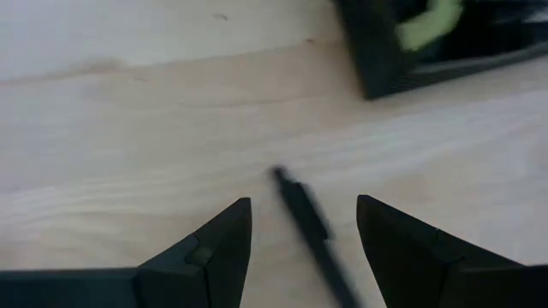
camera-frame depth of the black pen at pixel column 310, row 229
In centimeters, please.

12.6 cm

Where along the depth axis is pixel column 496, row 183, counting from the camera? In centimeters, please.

15.1 cm

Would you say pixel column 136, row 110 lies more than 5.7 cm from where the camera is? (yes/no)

Yes

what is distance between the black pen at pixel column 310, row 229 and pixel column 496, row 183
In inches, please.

4.3 in

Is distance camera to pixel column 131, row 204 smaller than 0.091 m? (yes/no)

No

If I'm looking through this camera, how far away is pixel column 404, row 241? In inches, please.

2.9 in

